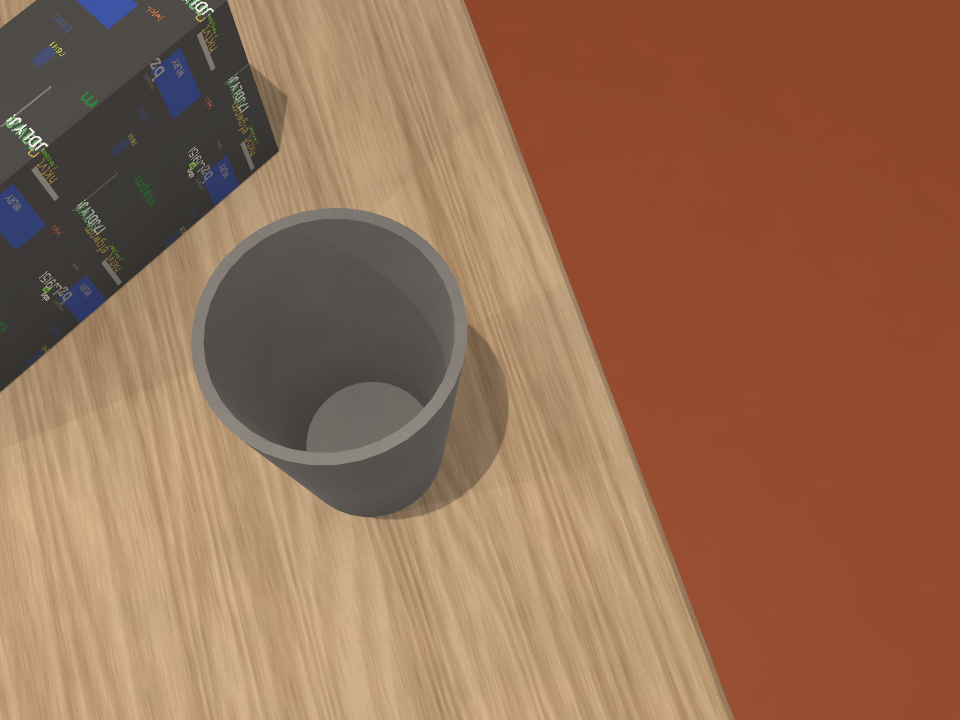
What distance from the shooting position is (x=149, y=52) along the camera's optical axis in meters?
0.328

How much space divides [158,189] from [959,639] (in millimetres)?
1128

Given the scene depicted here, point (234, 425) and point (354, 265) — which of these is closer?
point (234, 425)

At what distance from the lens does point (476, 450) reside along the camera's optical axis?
37.6 centimetres

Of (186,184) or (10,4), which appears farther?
(10,4)

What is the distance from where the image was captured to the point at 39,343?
1.253ft

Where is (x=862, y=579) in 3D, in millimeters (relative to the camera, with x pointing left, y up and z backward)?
(-416, -239, -1275)

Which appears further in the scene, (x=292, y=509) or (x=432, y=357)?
(x=292, y=509)

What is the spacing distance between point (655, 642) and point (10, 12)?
1.060ft

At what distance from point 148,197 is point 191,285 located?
1.46 inches

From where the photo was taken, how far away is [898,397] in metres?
1.346

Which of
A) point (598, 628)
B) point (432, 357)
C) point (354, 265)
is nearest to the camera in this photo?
point (354, 265)

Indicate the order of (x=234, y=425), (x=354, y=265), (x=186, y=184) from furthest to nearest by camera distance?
(x=186, y=184) > (x=354, y=265) > (x=234, y=425)

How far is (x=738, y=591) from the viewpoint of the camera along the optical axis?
50.11 inches

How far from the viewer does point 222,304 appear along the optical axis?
29.2 cm

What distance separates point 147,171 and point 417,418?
14.3cm

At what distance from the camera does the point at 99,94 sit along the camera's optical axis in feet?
1.061

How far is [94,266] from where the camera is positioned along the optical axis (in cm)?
37.6

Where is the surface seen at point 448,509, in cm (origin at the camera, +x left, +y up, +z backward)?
(1.0, -4.7, -36.9)

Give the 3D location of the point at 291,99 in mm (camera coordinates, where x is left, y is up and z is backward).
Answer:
(68, 94, -422)

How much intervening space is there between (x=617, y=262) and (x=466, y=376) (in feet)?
3.432

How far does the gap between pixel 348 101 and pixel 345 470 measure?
7.28 inches

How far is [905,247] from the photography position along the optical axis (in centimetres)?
141.1
